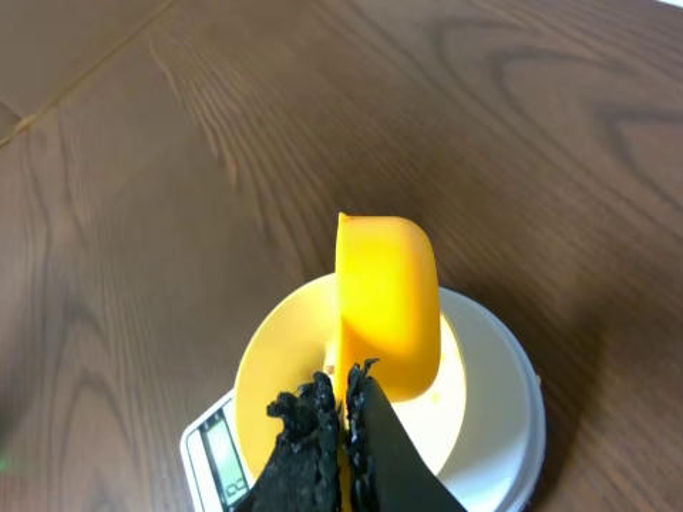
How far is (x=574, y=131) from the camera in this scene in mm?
329

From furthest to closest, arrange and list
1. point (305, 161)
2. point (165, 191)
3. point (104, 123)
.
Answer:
point (104, 123), point (165, 191), point (305, 161)

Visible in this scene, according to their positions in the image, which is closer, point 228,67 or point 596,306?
point 596,306

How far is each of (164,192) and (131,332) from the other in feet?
0.541

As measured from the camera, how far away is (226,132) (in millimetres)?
510

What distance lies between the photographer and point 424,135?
0.386 meters

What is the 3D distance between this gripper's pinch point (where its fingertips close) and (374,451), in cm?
3.1

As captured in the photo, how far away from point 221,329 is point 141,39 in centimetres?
62.0

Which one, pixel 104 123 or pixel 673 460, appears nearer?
pixel 673 460

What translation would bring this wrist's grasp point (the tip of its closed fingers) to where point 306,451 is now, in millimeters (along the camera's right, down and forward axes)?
(-2, -4, -24)

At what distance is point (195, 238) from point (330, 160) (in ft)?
0.496

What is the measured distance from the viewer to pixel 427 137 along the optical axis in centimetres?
38.4

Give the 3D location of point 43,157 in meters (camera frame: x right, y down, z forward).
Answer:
(-0.459, -0.152, 0.690)

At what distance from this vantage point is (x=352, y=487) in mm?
63

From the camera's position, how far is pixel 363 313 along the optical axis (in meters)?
0.128

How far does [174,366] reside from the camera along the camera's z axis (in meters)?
0.376

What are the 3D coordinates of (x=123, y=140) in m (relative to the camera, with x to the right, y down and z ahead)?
(-0.293, -0.155, 0.606)

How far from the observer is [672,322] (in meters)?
0.248

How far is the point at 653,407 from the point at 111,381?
1.292 feet

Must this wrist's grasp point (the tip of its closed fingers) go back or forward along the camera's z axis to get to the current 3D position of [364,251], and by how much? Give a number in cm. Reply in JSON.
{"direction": "forward", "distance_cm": 4.1}

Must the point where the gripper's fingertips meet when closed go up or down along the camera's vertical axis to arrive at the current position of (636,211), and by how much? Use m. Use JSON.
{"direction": "up", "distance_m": 0.062}

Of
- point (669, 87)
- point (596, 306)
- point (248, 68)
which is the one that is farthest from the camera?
point (248, 68)

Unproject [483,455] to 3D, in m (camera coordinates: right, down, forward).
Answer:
(0.066, 0.093, 0.217)

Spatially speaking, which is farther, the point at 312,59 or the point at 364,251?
the point at 312,59

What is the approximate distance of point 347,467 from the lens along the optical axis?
0.068 metres

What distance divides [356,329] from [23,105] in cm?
88.6

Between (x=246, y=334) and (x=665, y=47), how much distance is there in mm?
371
